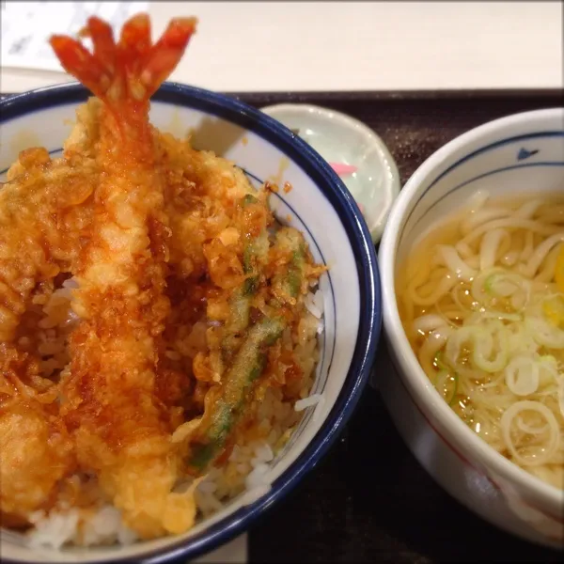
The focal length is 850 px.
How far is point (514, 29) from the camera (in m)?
0.45
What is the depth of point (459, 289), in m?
0.29
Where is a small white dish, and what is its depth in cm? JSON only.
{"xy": [348, 151], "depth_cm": 36.3}
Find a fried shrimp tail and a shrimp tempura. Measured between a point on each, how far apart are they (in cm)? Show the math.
Fried shrimp tail: at (125, 57), depth ≈ 24.9 cm
Shrimp tempura: at (126, 282), depth ≈ 25.3 cm
Offset in the image plane ≈ 6.5 cm
Depth offset = 25.3 − 24.9 = 0.4 cm
Total distance = √(offset in the image plane² + depth offset²) = √(6.5² + 0.4²) = 6.5 cm
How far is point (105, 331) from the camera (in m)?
0.25
